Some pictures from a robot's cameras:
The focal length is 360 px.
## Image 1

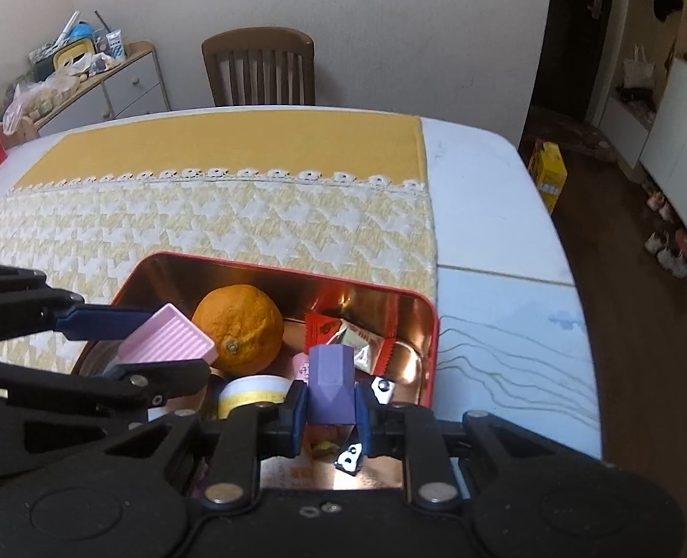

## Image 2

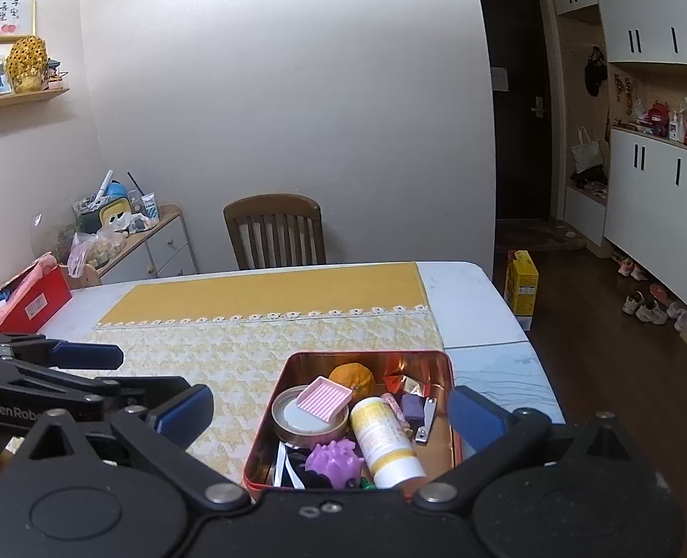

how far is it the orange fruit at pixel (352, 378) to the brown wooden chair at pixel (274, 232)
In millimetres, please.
Somewhere around 1113 millimeters.

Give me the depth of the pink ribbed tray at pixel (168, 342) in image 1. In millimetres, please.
I'd estimate 166 millimeters.

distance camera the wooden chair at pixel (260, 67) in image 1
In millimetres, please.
1009 millimeters from the camera.

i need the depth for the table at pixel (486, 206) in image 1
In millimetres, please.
334 millimeters from the camera.

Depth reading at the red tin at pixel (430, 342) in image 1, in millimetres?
Its depth is about 168 millimeters.

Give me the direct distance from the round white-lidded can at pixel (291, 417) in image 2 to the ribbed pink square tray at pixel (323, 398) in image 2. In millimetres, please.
I get 38 millimeters.

